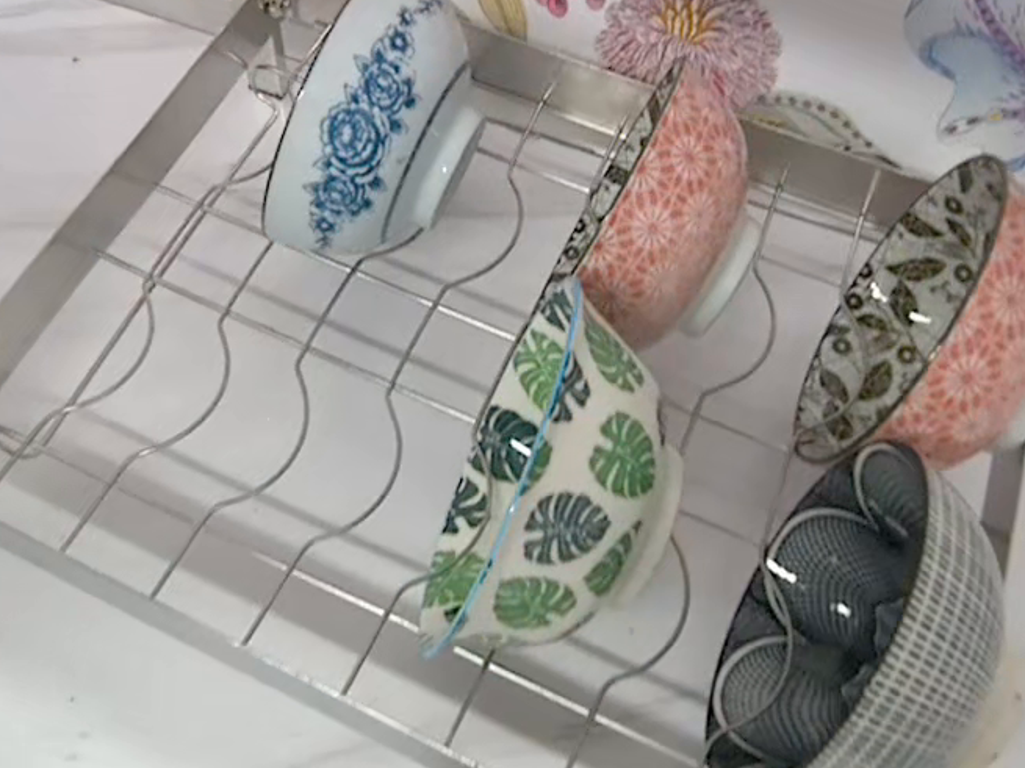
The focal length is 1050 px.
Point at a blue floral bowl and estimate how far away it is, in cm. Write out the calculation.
Pixel: (382, 116)
Endpoints: (302, 81), (465, 159)
Size in pixels = √((465 − 302)² + (159 − 81)²) = 181 px
Actual size ≈ 6.8 cm
Depth = focal length × actual size ÷ size in pixels = 1050 × 6.8 ÷ 181 = 39.4 cm
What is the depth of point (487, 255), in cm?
49.4
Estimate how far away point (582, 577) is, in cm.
29.9
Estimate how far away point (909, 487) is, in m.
0.324
